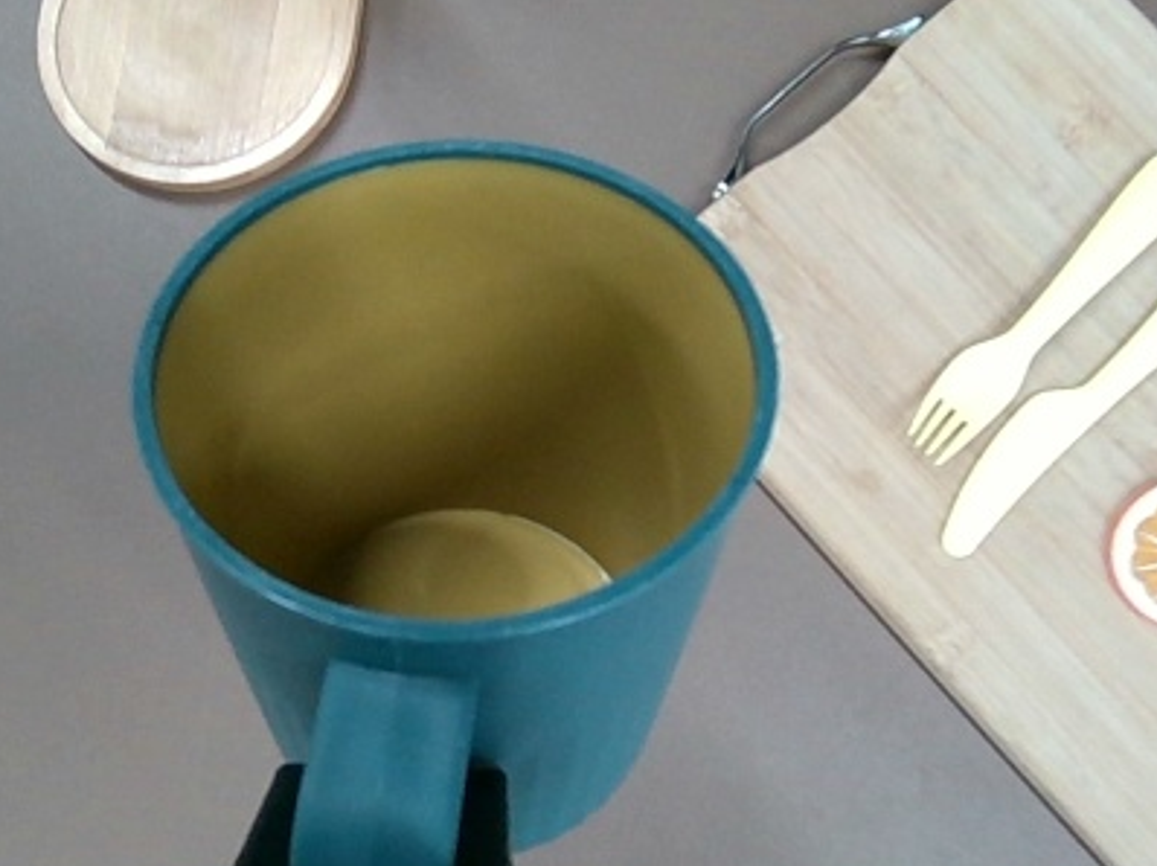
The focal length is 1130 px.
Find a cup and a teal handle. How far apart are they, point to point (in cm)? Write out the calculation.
Cup: at (457, 387), depth ≈ 19.8 cm
Teal handle: at (393, 736), depth ≈ 12.7 cm
Difference in the image plane ≈ 4.4 cm
Depth difference = 19.8 - 12.7 = 7.1 cm
Straight-line distance = sqrt(difference in the image plane^2 + depth difference^2) = sqrt(4.4^2 + 7.1^2) = 8.4 cm
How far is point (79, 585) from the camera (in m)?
0.460
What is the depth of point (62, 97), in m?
0.476
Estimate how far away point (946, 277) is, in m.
0.439
